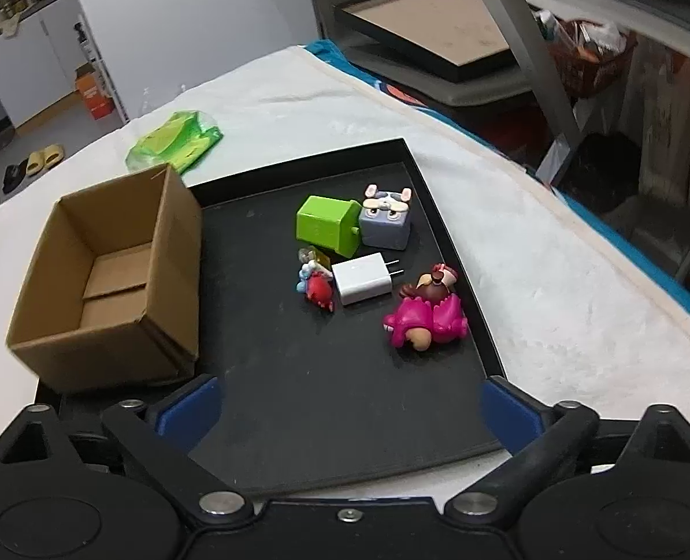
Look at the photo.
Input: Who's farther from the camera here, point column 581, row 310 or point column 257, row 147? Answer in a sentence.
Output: Point column 257, row 147 is deeper.
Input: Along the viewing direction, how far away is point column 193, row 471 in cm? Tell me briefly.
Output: About 6.4cm from the camera.
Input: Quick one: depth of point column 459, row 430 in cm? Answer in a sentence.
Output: It's 29.8cm away.
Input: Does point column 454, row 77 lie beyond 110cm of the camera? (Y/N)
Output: N.
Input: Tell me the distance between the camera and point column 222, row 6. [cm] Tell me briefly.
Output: Roughly 142.0cm.
